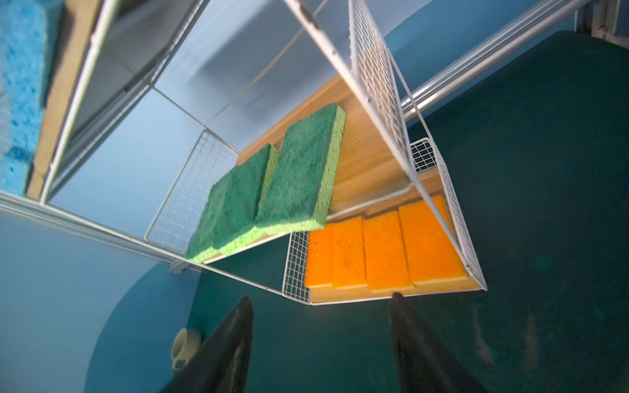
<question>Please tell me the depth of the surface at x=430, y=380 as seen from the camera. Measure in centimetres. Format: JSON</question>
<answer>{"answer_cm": 6.3}</answer>
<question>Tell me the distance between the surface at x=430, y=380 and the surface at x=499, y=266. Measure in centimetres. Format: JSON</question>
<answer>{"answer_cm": 30.9}</answer>
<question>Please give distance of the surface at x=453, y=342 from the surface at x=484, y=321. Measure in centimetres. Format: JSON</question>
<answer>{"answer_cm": 4.5}</answer>
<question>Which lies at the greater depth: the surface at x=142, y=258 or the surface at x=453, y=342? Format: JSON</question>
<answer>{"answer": "surface at x=142, y=258"}</answer>
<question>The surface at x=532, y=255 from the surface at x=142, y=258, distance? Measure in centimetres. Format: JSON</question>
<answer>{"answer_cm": 99.9}</answer>
